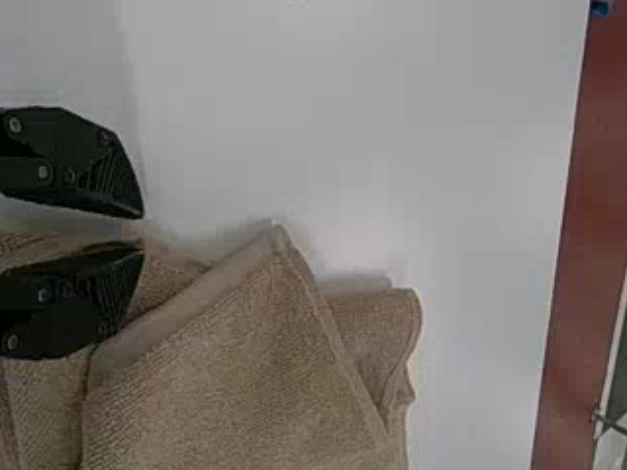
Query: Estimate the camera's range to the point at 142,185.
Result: 20.1 cm
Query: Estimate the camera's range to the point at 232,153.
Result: 22.2 cm
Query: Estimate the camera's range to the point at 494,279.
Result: 38.8 cm
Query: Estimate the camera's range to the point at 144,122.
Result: 19.4 cm
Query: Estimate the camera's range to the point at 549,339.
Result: 233.6 cm
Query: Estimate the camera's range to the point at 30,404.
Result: 18.9 cm
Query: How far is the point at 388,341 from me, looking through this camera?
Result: 29.9 cm
